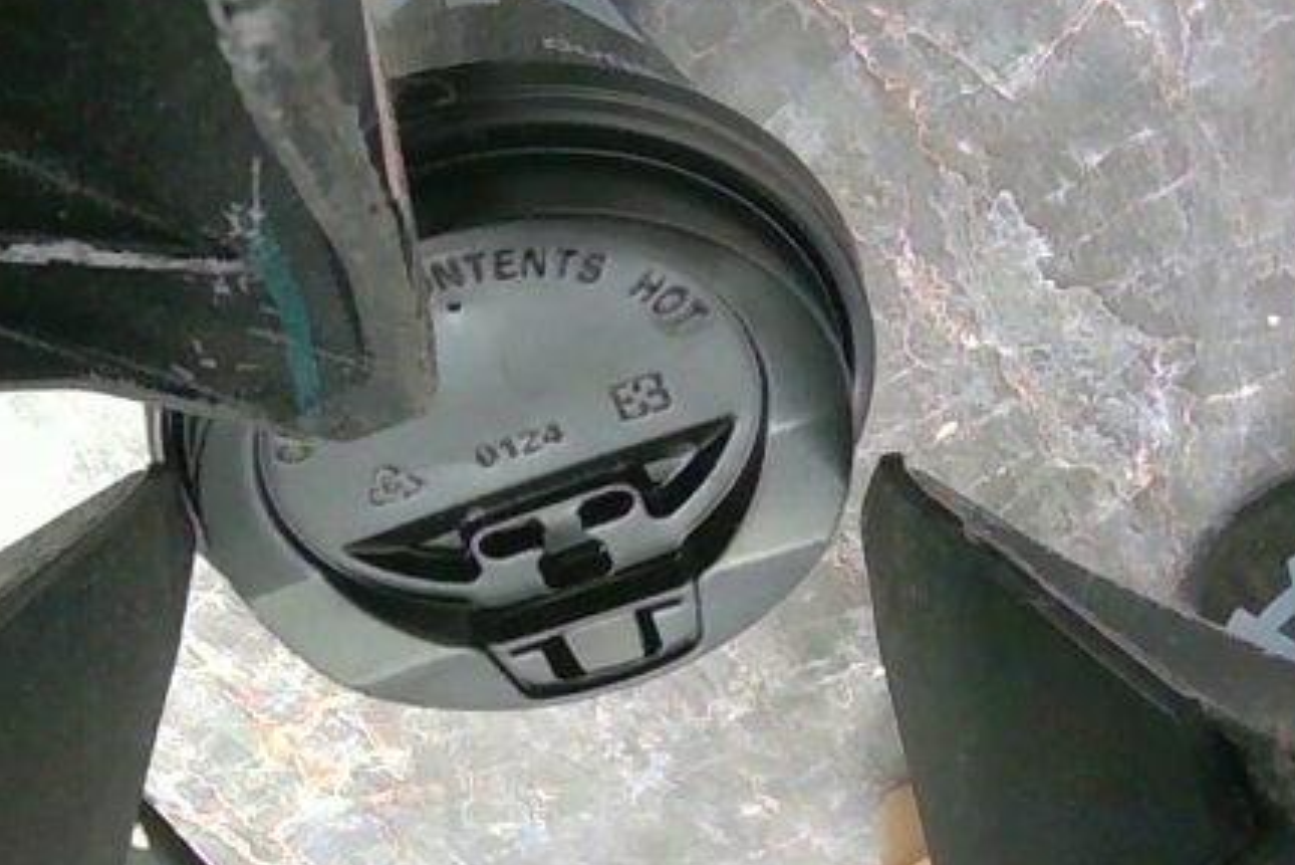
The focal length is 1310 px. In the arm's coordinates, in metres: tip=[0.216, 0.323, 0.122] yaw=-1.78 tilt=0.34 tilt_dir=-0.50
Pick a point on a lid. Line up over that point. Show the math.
Lid: pixel (534, 423)
Going straight down, the gripper lands at: (520, 465)
Error right in the image ≈ 0.002 m
Error up in the image ≈ 0.006 m
Image right, in the arm's axes = (cos(yaw), sin(yaw)) = (cos(-1.78), sin(-1.78)) = (-0.208, -0.978)
Image up, in the arm's axes = (-sin(yaw), cos(yaw)) = (0.978, -0.208)
Move = error right × image right + error up × image up = 0.002 × (-0.208, -0.978) + 0.006 × (0.978, -0.208) = (0.005, -0.003) m
Goal = tip + move = (0.216, 0.323) + (0.005, -0.003) = (0.221, 0.320) m
Distance to move = √(0.005² + (-0.003)²) = 0.006 m
Lined up to begin with (within 0.02 m)? 0.006 < 0.02, so yes
